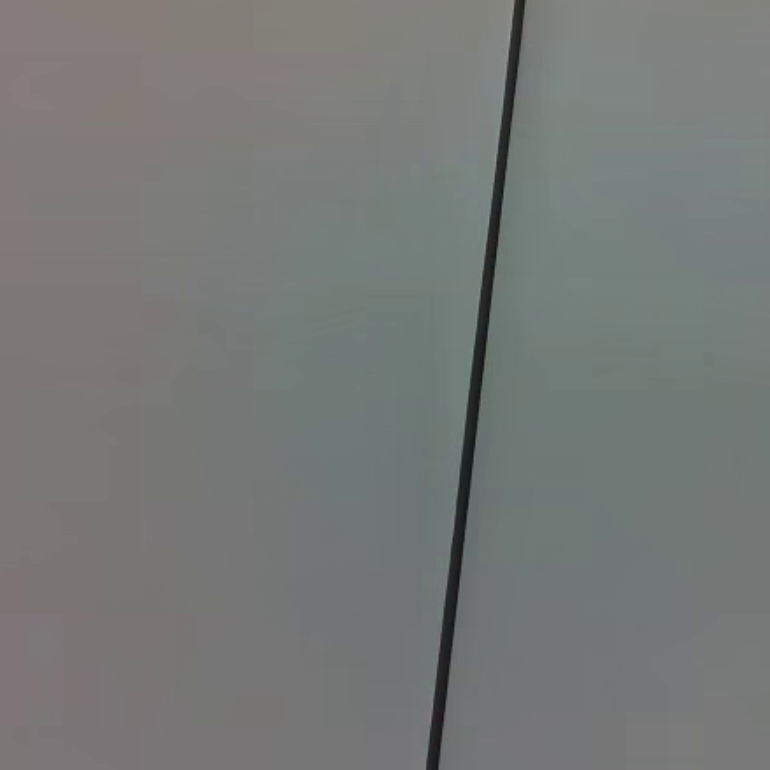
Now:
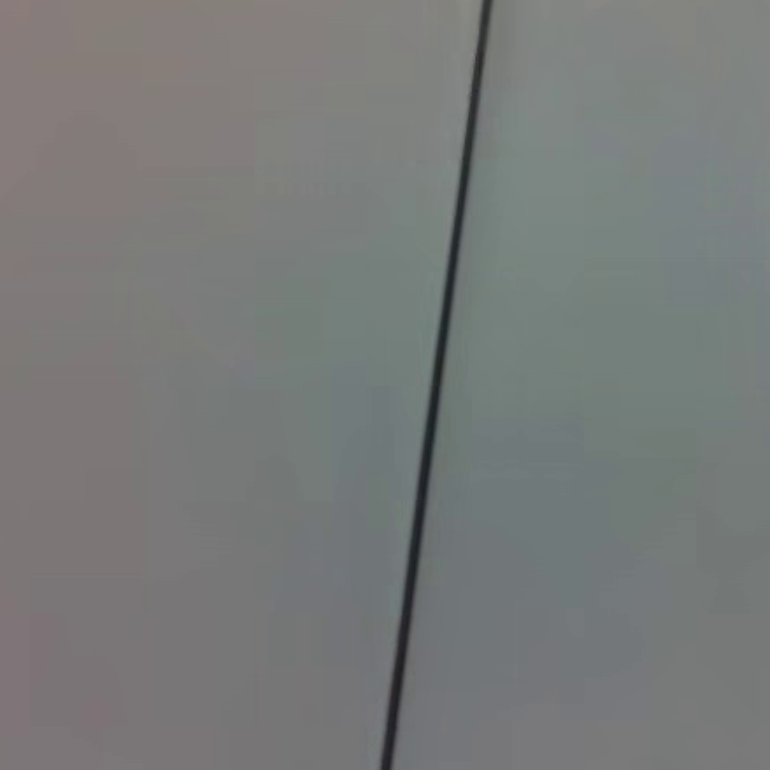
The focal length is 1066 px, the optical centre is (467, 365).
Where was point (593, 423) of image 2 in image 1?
[638, 352]
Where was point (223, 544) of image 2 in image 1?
[253, 480]
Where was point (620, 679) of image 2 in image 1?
[669, 617]
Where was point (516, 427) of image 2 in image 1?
[557, 357]
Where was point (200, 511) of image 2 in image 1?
[229, 446]
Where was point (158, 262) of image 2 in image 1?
[178, 186]
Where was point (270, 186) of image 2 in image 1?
[294, 105]
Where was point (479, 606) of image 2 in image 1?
[521, 542]
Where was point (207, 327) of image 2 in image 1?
[231, 254]
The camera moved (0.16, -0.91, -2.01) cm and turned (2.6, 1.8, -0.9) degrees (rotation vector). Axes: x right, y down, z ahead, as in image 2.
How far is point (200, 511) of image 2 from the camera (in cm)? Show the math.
Same point in image 1: (229, 446)
Lens distortion: small
With the camera's turn undone = (229, 446) rotated by (-2.6, -1.8, 0.9) degrees = (191, 492)
Parallax in y = 492 - 511 = -19 px
Pixels from centre = 492 - 365 = 127 px
Depth = (focal length * move down - pixels from centre * move ahead) / parallax = (1066 * (-0.91) - 127 * (-2.01)) / (-19) = (-970.06 - (-255.27)) / (-19) = -714.79 / (-19) = 37.6 cm
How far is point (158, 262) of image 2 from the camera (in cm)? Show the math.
Same point in image 1: (178, 186)
Lens distortion: small
With the camera's turn undone = (178, 186) rotated by (-2.6, -1.8, 0.9) degrees = (146, 229)
Parallax in y = 229 - 262 = -33 px
Pixels from centre = 229 - 365 = -136 px
Depth = (focal length * move down - pixels from centre * move ahead) / parallax = (1066 * (-0.91) - (-136) * (-2.01)) / (-33) = (-970.06 - 273.36) / (-33) = -1243.42 / (-33) = 37.7 cm
